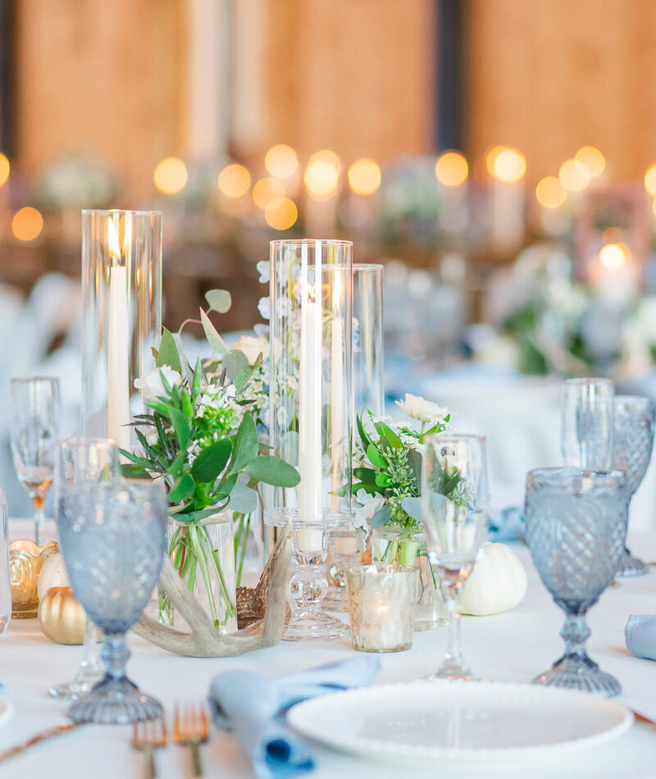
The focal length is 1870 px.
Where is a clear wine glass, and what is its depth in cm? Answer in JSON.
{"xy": [75, 472], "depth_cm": 147.8}
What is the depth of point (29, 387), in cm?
204.0
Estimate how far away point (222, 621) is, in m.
1.662
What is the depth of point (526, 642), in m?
1.674
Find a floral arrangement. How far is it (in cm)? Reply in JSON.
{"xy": [206, 448], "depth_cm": 159.7}
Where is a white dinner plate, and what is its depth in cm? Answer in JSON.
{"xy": [459, 720], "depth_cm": 140.6}
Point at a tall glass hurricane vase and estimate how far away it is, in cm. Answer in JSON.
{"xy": [311, 411], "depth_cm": 168.2}
